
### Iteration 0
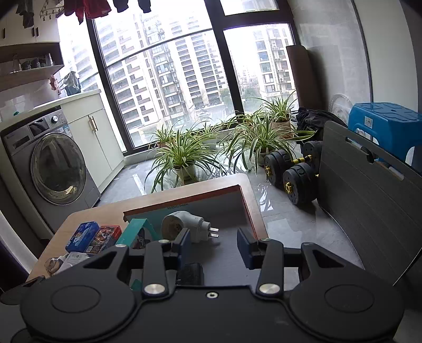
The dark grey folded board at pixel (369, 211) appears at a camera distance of 17.8 inches.
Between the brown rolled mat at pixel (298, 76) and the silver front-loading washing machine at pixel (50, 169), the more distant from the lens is the brown rolled mat.

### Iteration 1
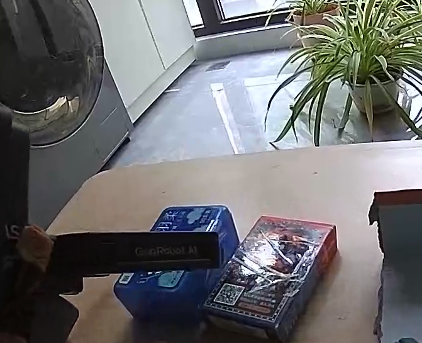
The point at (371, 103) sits 42.1 inches from the camera.
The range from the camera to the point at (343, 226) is 12.7 inches.
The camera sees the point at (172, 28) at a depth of 70.2 inches.
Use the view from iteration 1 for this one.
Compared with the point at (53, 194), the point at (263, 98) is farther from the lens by 12.0 inches.
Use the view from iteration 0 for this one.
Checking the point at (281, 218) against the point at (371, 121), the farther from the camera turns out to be the point at (281, 218).
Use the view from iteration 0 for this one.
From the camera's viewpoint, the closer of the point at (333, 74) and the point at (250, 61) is the point at (333, 74).
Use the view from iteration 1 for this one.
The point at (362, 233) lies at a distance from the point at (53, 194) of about 40.4 inches.
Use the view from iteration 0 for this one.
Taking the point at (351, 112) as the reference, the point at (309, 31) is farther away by 20.9 inches.
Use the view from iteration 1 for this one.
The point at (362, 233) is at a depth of 12.2 inches.
